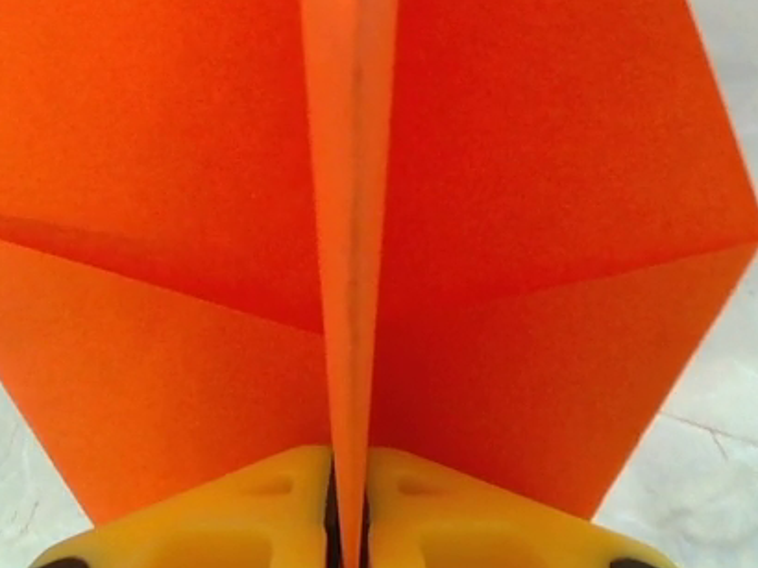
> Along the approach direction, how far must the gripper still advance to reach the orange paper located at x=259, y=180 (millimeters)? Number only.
14
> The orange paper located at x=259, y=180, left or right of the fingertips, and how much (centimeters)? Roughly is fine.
left: 1
